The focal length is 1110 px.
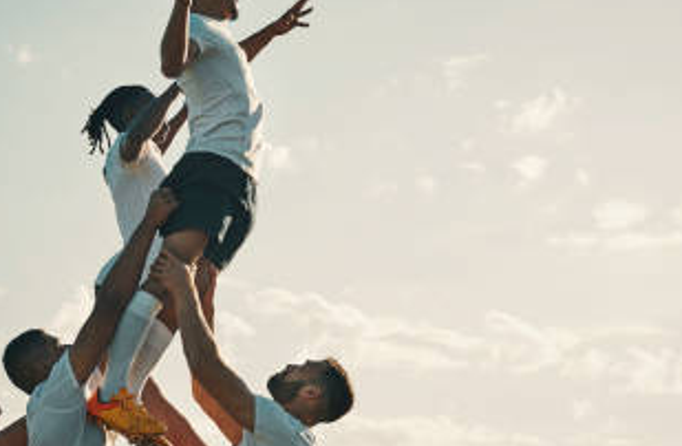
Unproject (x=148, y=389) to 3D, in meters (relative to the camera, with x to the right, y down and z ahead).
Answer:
(-0.98, 0.85, 5.65)

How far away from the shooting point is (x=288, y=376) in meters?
4.79

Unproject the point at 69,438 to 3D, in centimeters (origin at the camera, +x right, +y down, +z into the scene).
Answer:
(-114, 90, 464)

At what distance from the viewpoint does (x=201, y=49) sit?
218 inches

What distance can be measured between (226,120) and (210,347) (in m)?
1.39

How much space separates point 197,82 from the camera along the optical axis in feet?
18.3

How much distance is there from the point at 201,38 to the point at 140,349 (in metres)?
1.59

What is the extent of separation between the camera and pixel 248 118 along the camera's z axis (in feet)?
18.3

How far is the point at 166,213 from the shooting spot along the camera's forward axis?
5098mm

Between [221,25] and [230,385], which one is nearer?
[230,385]

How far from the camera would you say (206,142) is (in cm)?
546

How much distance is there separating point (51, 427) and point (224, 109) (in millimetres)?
1803

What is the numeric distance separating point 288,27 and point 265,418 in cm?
332

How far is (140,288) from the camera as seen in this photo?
5042 mm

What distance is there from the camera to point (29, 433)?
15.5ft

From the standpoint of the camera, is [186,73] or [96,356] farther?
[186,73]

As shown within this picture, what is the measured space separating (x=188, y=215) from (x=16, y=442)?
145cm

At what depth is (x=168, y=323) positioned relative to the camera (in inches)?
204

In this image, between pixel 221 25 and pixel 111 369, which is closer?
pixel 111 369

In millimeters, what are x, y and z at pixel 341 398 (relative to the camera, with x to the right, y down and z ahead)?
(-1, 750, 4753)

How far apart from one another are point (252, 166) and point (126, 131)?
903 mm
